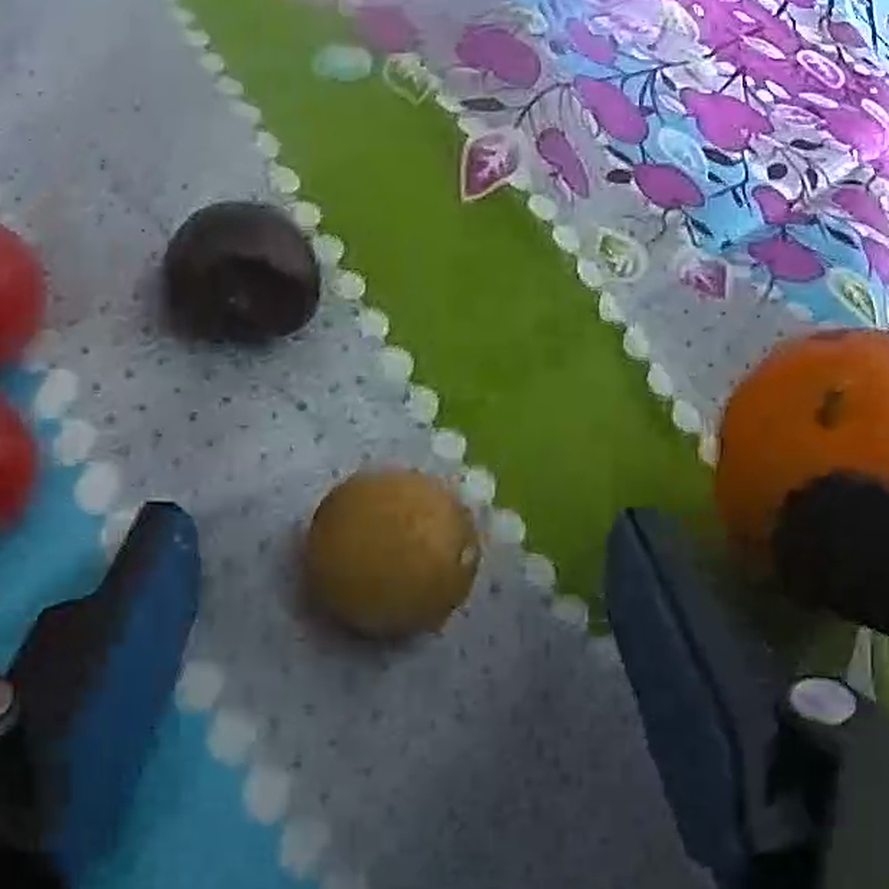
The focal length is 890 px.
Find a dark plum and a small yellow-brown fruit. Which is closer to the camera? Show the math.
Dark plum: pixel (246, 273), depth ~ 13.8 cm
Small yellow-brown fruit: pixel (389, 572), depth ~ 10.9 cm
Depths: 10.9 < 13.8
Closer: small yellow-brown fruit
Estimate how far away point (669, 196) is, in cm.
21.1
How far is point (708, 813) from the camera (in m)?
0.070
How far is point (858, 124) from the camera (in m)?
0.264
